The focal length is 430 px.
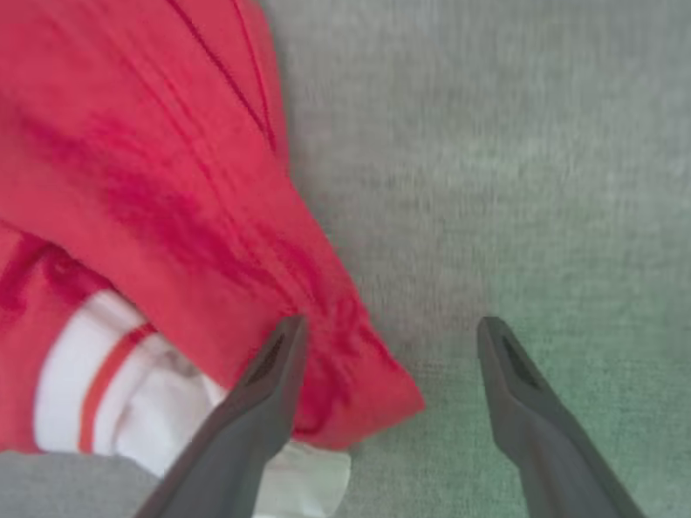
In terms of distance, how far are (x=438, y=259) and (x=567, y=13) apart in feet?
0.224

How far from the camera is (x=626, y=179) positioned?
102mm

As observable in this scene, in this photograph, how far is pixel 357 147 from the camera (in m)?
0.120

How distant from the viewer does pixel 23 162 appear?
0.381 ft

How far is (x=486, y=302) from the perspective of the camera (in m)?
0.115

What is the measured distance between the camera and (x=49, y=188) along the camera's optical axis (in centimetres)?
11.6

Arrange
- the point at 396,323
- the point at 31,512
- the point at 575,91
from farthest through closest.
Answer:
the point at 31,512 → the point at 396,323 → the point at 575,91

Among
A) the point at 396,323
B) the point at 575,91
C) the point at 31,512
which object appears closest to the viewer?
the point at 575,91

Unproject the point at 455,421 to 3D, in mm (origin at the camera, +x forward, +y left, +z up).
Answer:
(121, -31, -46)

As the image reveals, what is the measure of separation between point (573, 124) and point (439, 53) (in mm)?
38

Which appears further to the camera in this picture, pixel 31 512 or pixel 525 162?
pixel 31 512

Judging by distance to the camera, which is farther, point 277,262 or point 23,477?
point 23,477

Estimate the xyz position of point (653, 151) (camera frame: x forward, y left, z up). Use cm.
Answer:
(9.9, -7.6, 2.7)

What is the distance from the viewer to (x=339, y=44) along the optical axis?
0.373ft

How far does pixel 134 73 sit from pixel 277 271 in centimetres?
6.2

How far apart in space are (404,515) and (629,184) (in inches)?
4.43

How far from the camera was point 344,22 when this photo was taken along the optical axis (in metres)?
0.112

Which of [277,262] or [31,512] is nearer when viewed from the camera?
[277,262]

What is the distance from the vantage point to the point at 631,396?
0.353 ft

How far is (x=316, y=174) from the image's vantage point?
0.408 feet

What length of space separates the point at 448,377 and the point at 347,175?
0.207ft

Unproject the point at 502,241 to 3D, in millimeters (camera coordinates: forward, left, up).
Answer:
(112, -42, 5)

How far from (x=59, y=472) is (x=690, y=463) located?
19.2cm
